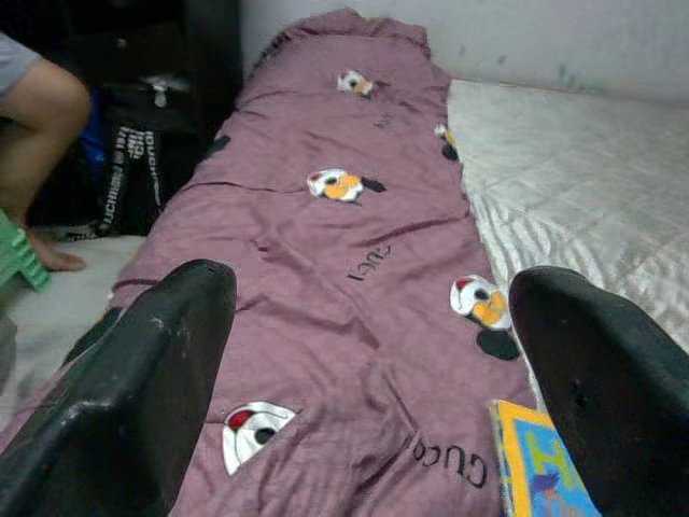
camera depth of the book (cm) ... 38
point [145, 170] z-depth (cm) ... 110
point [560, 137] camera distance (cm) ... 105
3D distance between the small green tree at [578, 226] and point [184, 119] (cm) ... Not in frame.
